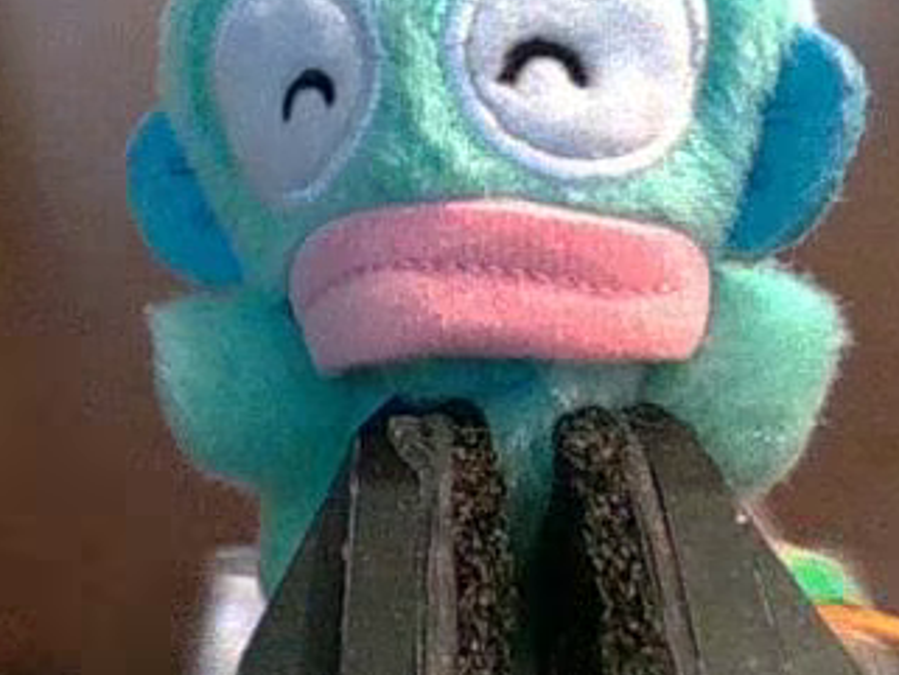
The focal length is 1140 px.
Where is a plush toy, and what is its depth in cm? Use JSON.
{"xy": [502, 88], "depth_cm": 9.8}
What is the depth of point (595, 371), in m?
0.10
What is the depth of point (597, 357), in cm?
9.7
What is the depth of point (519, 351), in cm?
9.5
